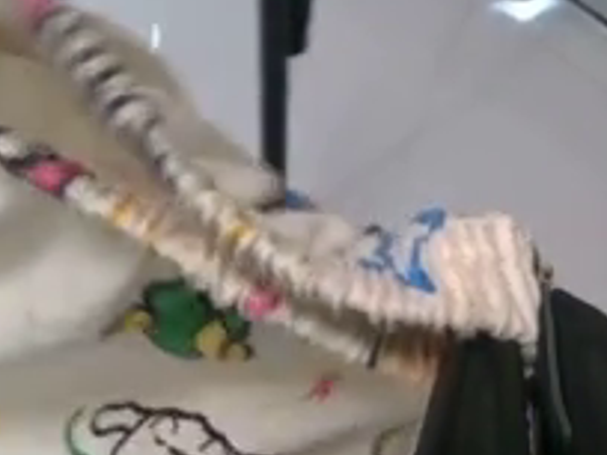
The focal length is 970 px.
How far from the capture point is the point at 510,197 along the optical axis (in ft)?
4.28

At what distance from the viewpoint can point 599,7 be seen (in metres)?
1.51

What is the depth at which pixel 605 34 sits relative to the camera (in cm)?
149.5

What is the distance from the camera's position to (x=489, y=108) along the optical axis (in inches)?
55.09

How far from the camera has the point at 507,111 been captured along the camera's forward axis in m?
1.40

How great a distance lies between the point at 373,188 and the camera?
130.4cm
